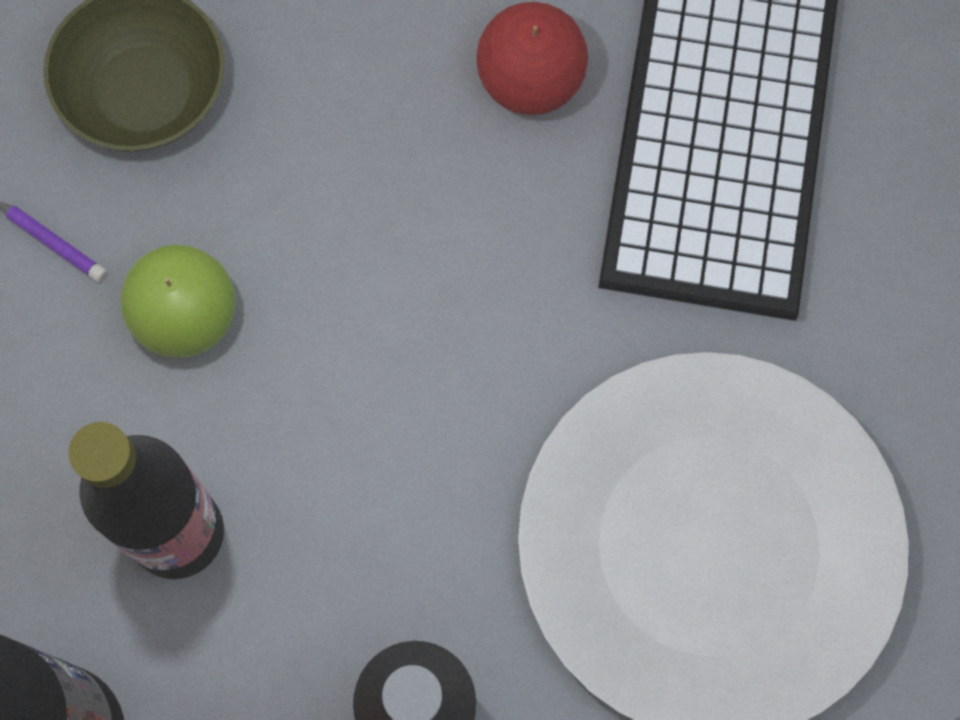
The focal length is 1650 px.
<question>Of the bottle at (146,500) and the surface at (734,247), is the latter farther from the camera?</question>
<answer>Yes</answer>
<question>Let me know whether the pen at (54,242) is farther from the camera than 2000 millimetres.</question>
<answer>No</answer>
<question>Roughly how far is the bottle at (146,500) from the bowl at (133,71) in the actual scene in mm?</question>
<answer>370 millimetres</answer>
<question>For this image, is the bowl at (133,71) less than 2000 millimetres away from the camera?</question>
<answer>Yes</answer>
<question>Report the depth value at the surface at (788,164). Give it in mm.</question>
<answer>1086 millimetres</answer>
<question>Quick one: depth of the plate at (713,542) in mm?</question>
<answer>1031 millimetres</answer>
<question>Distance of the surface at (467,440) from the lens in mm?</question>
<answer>1050 millimetres</answer>
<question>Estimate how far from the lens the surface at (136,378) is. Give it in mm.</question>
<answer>1059 millimetres</answer>
